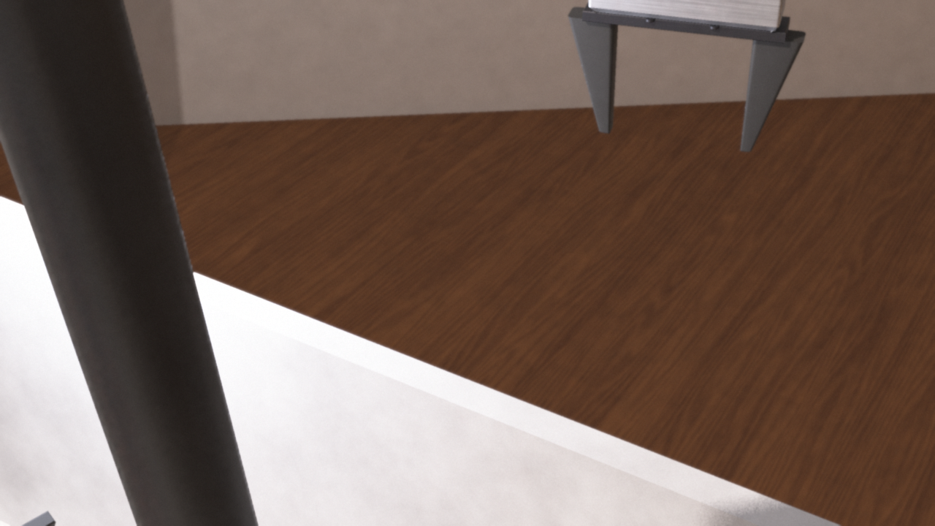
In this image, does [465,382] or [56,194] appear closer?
[56,194]

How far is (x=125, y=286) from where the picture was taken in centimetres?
37.3

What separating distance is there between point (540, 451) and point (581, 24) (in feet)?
0.770

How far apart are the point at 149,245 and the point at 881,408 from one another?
2.376m

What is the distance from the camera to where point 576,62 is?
354.2 cm

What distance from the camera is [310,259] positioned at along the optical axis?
292.4 centimetres

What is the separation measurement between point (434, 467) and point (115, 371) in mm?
310

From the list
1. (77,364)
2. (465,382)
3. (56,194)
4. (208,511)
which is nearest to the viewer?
(56,194)

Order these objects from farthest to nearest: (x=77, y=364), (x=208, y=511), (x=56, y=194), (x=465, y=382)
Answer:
(x=77, y=364) > (x=465, y=382) > (x=208, y=511) > (x=56, y=194)

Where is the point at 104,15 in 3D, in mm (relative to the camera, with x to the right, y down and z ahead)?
(-91, -62, 328)

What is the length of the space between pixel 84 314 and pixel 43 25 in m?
0.096

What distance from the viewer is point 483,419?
647mm

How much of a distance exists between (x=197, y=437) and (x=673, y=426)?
213.1cm

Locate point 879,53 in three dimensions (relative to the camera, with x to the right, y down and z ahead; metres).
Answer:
(1.159, -0.589, 3.682)

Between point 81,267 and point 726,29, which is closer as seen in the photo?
point 81,267

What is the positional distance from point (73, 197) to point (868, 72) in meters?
3.620

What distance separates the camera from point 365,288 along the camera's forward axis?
9.307 ft

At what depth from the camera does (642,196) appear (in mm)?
3215

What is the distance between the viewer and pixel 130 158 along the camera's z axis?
353 millimetres

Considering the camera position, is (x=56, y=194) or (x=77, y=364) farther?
(x=77, y=364)

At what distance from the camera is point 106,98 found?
338 mm

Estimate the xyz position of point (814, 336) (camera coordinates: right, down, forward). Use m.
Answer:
(0.729, 0.154, 2.745)

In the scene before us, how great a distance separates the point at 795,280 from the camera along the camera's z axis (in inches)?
115.13
